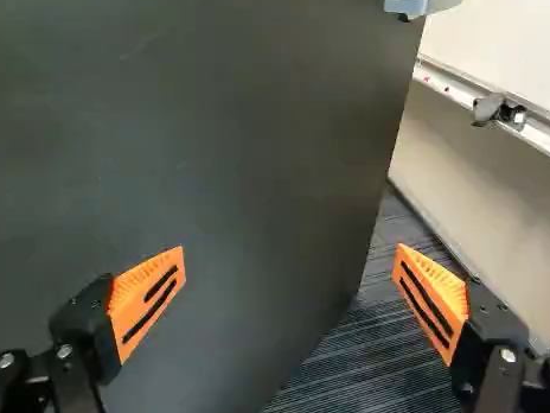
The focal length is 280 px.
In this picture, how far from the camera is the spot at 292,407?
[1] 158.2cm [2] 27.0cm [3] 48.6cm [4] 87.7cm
[4] 87.7cm

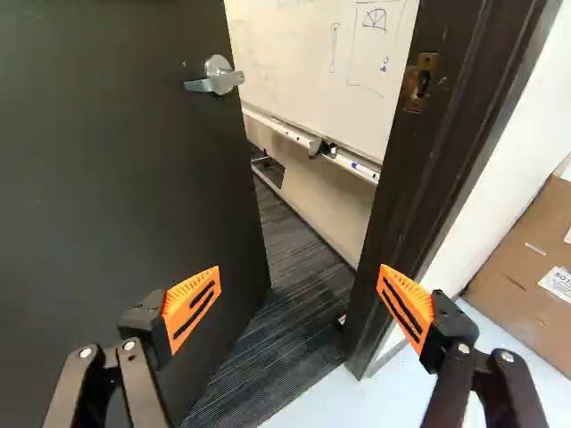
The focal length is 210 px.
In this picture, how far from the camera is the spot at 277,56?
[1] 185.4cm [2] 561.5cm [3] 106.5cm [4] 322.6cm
[3] 106.5cm

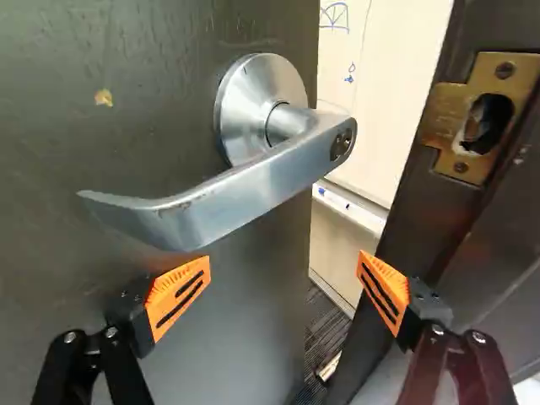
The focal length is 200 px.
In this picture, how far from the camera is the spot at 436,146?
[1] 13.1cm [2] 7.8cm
[1] 13.1cm

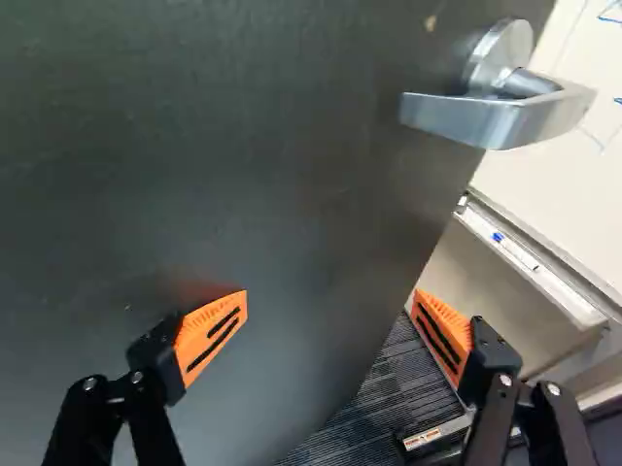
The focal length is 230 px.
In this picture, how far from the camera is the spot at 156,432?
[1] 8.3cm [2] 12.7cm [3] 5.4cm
[1] 8.3cm

